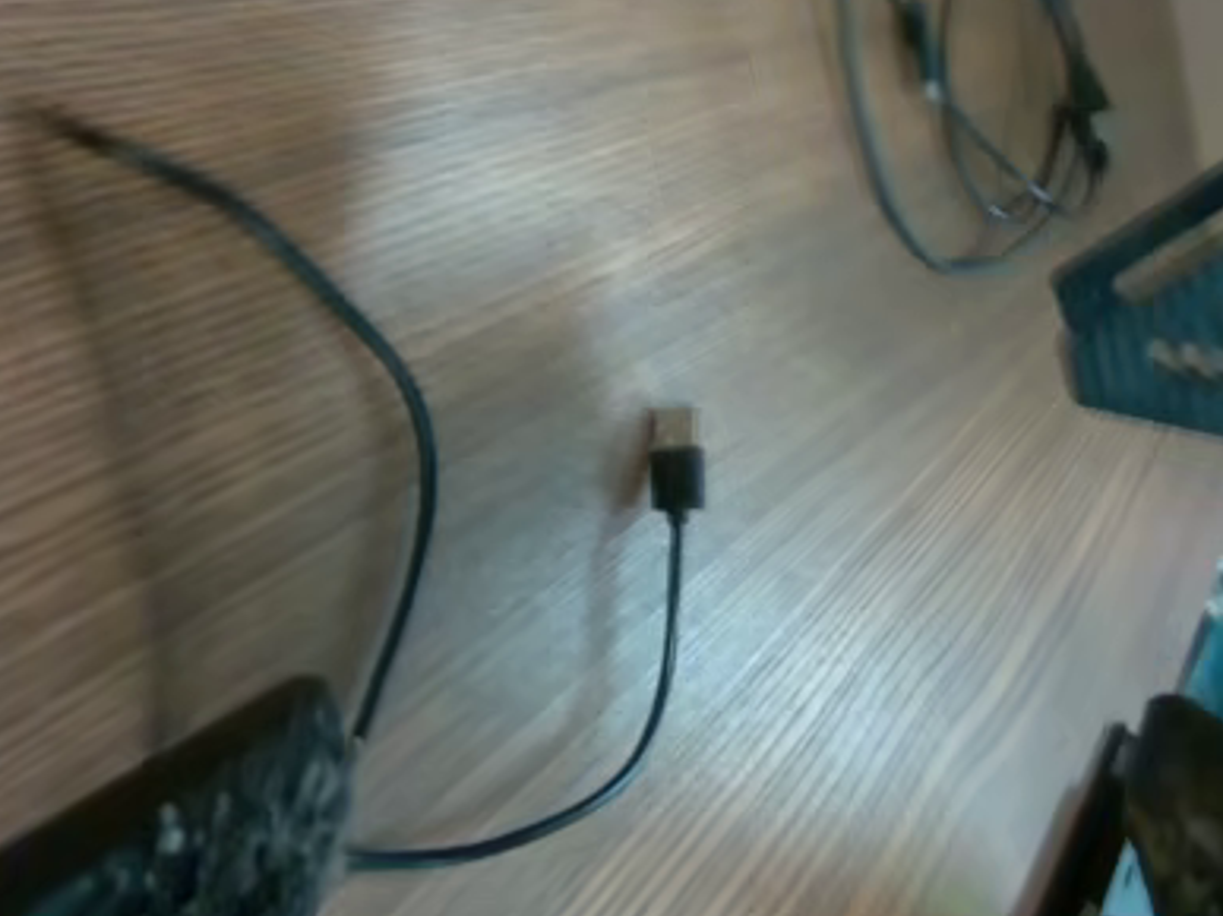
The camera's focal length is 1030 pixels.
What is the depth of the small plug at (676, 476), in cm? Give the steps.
Physical size ≈ 3.2 cm
Edge pixels: (676, 409), (676, 522)
Size in the image = 522 - 409 = 113 px
Distance = focal length · physical size / size in the image = 1030 · 3.2 / 113 = 29.2 cm
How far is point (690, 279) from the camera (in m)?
0.295
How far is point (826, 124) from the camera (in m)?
0.358
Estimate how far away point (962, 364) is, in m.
0.429
